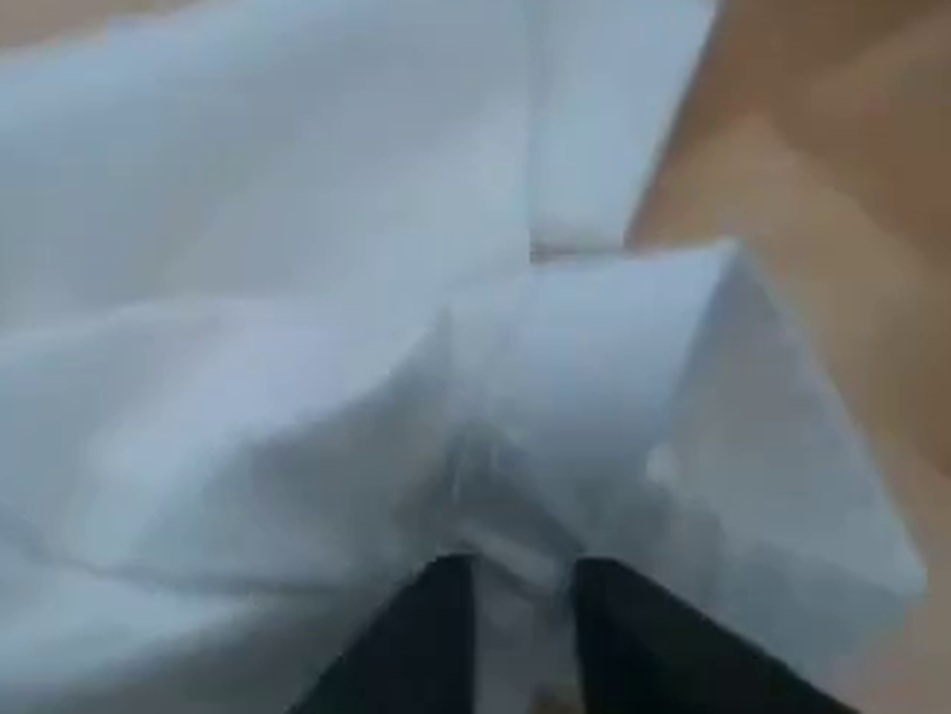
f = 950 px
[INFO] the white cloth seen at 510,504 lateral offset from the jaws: Left by 0.002 metres.
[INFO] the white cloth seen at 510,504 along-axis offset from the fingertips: 0.007 metres.
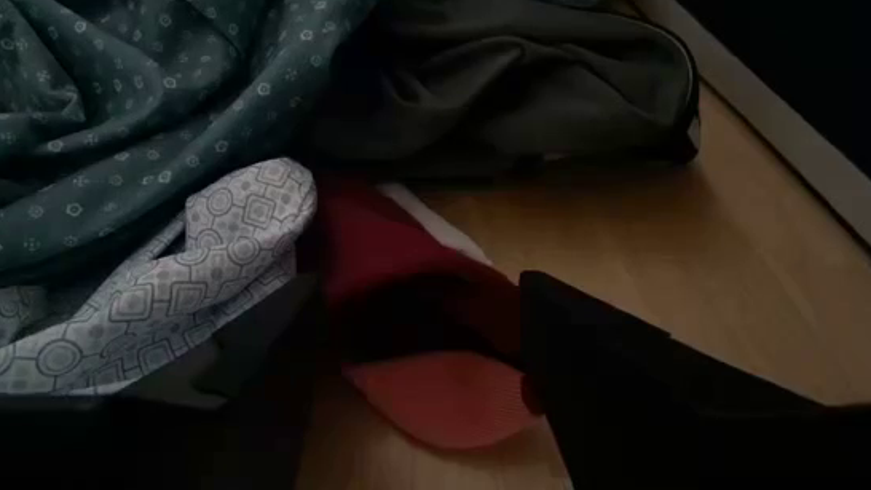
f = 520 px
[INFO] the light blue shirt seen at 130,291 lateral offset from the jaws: Left by 0.059 metres.
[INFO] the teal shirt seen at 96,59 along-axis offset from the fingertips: 0.049 metres.
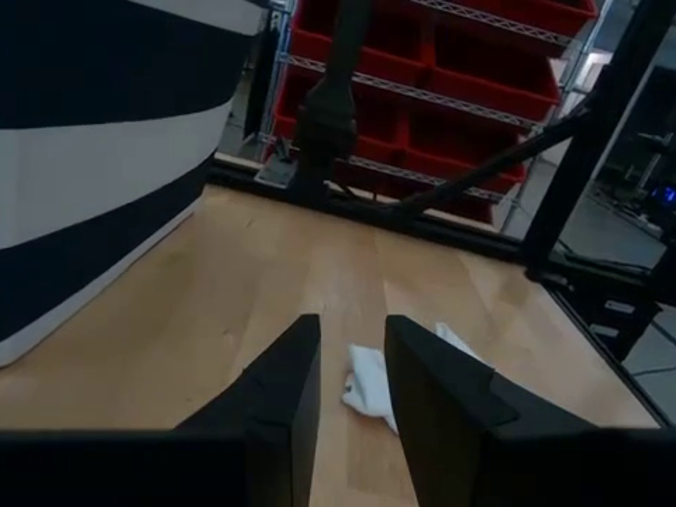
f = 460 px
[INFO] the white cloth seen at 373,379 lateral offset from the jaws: Right by 0.034 metres.
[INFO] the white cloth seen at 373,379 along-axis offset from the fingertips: 0.193 metres.
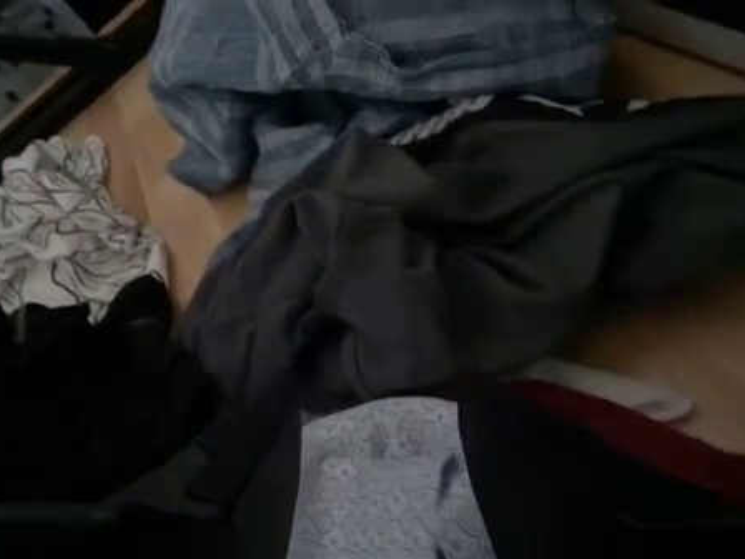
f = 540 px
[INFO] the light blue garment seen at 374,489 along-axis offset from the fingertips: 0.038 metres.
